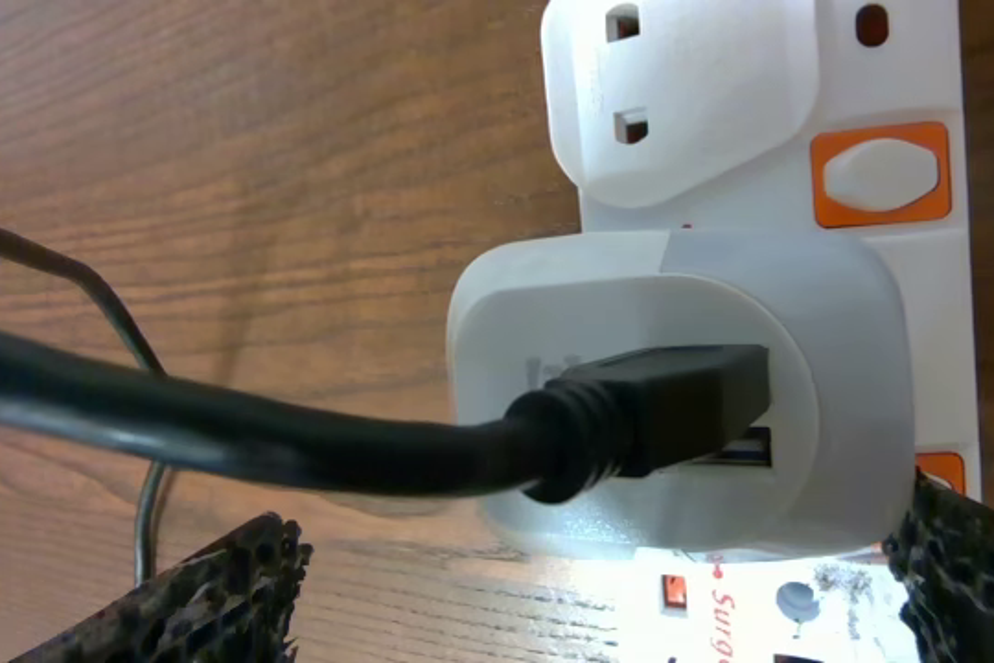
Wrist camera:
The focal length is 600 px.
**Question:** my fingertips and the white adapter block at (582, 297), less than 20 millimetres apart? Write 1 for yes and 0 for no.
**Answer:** 0

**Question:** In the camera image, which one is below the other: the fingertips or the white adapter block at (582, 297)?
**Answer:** the fingertips

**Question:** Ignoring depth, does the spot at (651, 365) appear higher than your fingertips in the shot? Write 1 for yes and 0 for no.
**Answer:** 1

